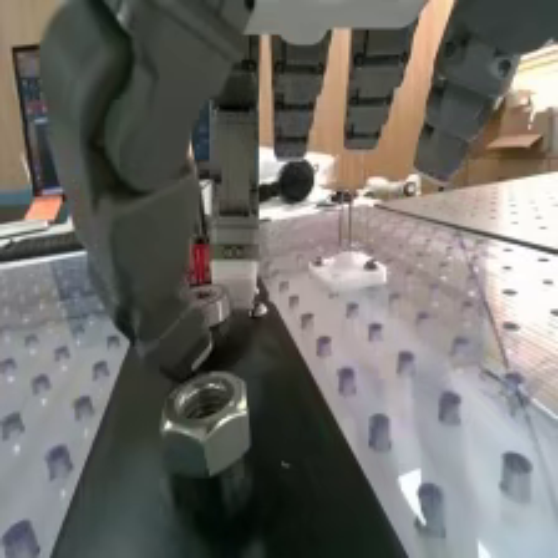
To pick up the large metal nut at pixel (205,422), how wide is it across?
1.8 cm
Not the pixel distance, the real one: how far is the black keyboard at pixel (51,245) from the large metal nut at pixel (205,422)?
90.6 cm
